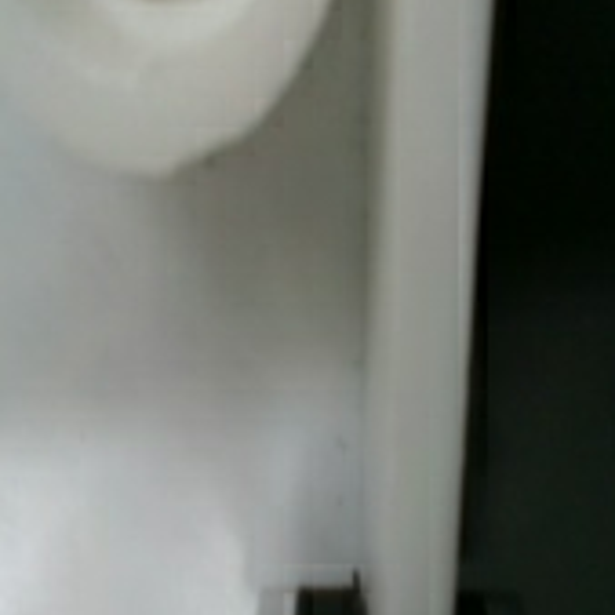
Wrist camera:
In this photo, does point (x=591, y=100) lie less than 20 cm from the point the shot was taken from?
yes

Judge whether point (x=558, y=544) lies more than 22 cm away from the camera.
no

Point (x=238, y=598): less than 10 cm from camera?
yes

